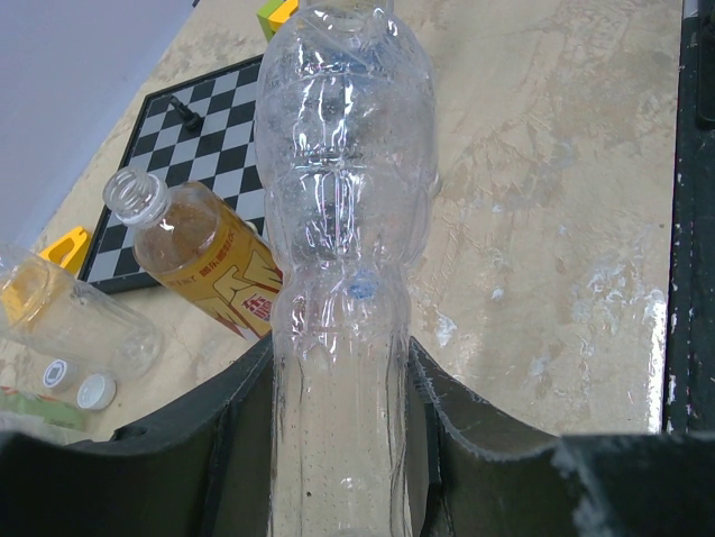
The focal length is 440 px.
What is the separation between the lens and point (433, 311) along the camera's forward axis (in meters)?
0.335

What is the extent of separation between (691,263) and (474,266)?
143mm

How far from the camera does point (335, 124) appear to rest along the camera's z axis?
110 millimetres

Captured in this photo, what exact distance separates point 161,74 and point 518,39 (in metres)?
0.531

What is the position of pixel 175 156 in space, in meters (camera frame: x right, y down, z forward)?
(-0.214, -0.132, 0.519)

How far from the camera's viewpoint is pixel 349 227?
0.106m

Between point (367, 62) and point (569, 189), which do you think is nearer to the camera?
point (367, 62)

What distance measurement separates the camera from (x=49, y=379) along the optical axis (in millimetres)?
431

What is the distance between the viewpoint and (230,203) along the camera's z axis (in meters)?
0.443

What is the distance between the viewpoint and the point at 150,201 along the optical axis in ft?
0.772

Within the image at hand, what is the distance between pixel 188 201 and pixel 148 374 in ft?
0.730

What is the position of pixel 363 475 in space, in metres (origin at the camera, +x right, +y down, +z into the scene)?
(0.001, 0.047, 0.098)

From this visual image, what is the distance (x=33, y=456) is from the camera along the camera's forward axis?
0.040 metres

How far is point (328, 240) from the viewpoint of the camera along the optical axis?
106mm

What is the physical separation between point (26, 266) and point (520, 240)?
0.361 meters

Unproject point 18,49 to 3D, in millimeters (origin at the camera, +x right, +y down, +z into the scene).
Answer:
(-437, -281, 569)

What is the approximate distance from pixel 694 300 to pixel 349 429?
27.8 cm

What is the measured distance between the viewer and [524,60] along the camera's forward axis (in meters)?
0.427

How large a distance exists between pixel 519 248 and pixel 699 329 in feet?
0.408

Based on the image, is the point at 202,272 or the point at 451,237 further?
the point at 451,237

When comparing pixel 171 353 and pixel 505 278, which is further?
pixel 171 353

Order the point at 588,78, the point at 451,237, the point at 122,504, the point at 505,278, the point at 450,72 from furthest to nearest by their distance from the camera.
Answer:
1. the point at 450,72
2. the point at 588,78
3. the point at 451,237
4. the point at 505,278
5. the point at 122,504

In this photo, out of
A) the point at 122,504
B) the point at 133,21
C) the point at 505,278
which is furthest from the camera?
the point at 133,21
